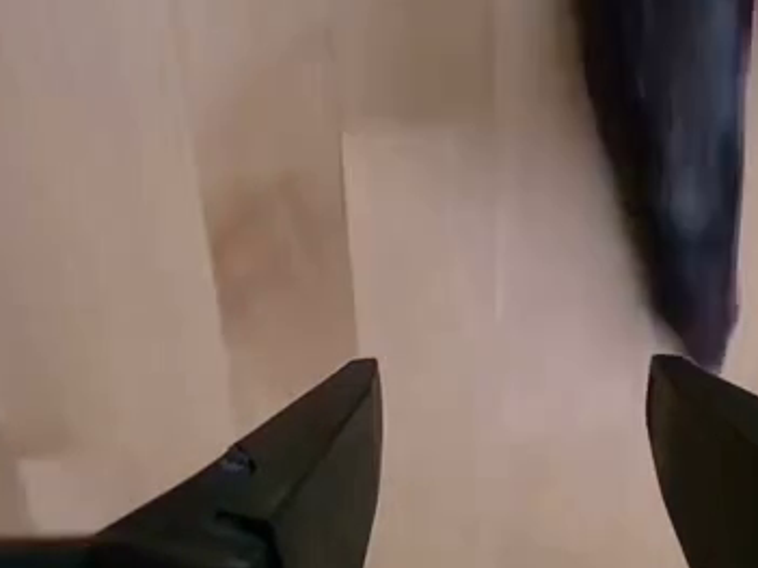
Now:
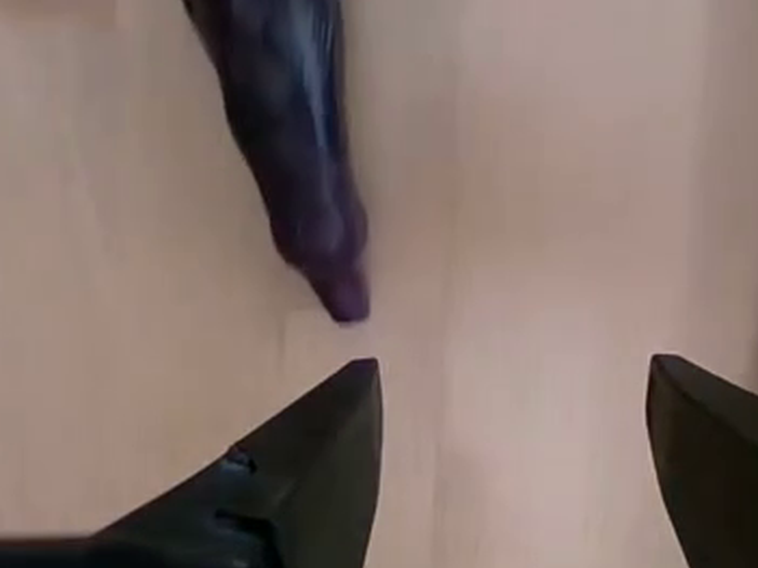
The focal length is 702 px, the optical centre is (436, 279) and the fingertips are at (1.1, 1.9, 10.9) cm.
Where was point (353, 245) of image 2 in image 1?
[726, 324]
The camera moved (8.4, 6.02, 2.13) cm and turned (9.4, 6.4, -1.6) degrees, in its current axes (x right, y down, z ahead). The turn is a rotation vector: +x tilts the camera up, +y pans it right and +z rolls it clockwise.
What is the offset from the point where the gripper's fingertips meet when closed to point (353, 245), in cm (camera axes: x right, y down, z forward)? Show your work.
In image 1: (726, 324)
Lens distortion: small
With the camera's turn undone = (726, 324) rotated by (-9.4, -6.4, 1.6) degrees = (641, 445)
Disparity in x = 641 - 353 = 288 px
Pixels from centre = 641 - 436 = 205 px
Depth = (focal length · move right - pixels from centre · move ahead) / disparity = (702 · 8.4 - 205 · 2.13) / 288 = (5896.8 - 436.65) / 288 = 5460.15 / 288 = 19.0 cm
Right of the camera = (x - centre x) · depth / focal length = (353 - 436) · 19.0 / 702 = -2.2 cm
Down from the camera = (y - centre y) · depth / focal length = (245 - 279) · 19.0 / 702 = -0.9 cm
Offset = (right, down, depth) - fingertips = (-2.2, -0.9, 19.0) - (1.1, 1.9, 10.9) = (-3.3, -2.8, 8.1) cm
Is that point where the fingertips would close? no
